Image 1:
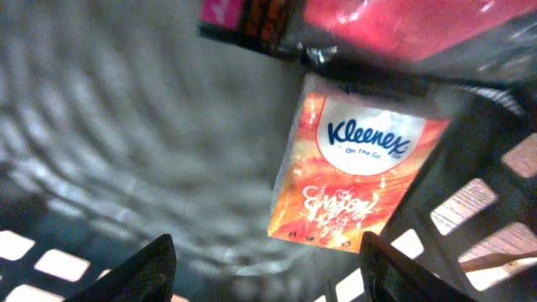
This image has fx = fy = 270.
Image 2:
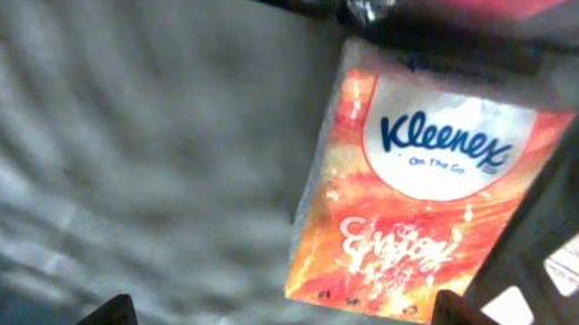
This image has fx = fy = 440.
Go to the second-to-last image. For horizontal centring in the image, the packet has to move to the left.
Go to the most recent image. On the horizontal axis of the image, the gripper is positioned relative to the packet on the left.
